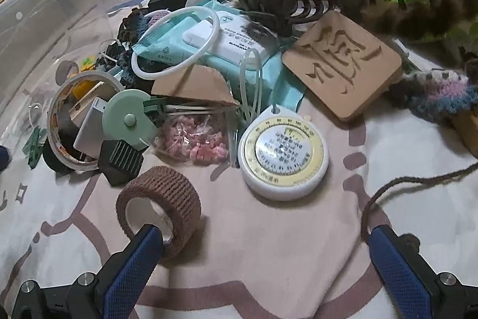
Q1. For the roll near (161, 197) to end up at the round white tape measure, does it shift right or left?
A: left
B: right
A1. B

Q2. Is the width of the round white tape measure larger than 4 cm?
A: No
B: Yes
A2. B

